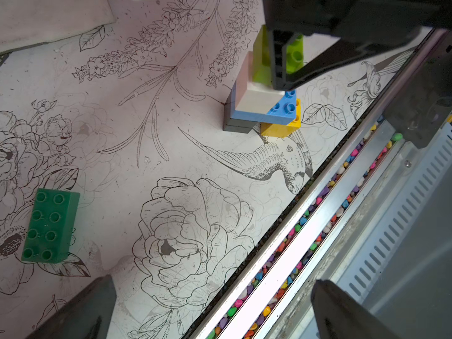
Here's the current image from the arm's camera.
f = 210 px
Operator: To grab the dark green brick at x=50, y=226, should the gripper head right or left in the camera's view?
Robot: left
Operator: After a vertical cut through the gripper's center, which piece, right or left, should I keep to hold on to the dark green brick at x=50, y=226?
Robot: left
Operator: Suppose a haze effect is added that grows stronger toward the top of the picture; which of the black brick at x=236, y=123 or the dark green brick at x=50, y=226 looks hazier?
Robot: the black brick
